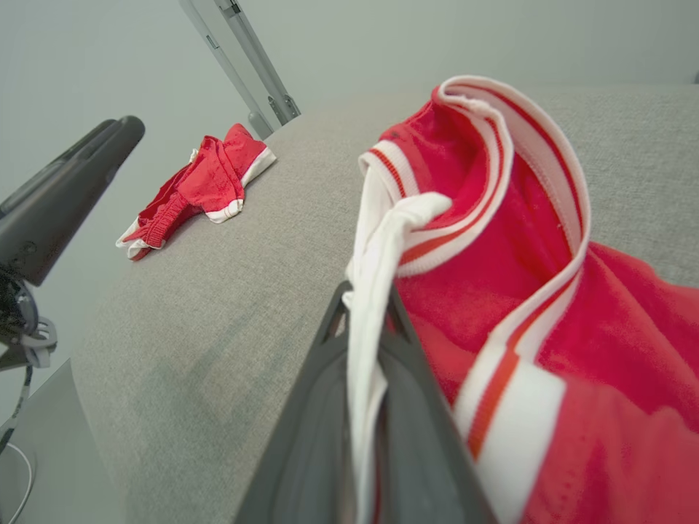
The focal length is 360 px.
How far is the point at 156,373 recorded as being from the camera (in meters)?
0.278

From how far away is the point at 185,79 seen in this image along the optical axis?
2.990 feet

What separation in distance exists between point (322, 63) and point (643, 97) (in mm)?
772

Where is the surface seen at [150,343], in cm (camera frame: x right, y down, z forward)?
(-16.8, 6.9, 30.3)

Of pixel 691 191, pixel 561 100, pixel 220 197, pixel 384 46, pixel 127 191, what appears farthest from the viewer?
pixel 127 191

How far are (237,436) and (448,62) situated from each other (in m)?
0.711

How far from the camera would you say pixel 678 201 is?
200 mm

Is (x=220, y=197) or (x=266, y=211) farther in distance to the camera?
(x=220, y=197)

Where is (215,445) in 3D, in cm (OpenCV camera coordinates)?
(-8.1, 11.1, 21.7)

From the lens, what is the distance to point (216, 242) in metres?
0.362

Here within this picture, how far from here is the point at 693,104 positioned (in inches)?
10.04

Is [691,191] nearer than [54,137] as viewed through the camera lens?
Yes

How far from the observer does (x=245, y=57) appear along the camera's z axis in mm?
990

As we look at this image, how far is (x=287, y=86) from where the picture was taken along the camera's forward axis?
1042 millimetres

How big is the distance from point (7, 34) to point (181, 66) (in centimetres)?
33.8

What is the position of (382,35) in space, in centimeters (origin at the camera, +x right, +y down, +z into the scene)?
(6.8, -46.0, 72.1)

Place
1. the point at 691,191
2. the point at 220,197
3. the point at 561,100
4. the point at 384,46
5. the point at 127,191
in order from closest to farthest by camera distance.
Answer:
the point at 691,191
the point at 561,100
the point at 220,197
the point at 384,46
the point at 127,191

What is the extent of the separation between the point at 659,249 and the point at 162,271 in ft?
1.319

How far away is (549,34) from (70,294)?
1.125 m

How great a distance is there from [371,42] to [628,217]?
712mm

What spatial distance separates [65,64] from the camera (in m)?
0.751

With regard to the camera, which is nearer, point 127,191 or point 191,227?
point 191,227

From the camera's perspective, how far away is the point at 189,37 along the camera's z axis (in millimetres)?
883
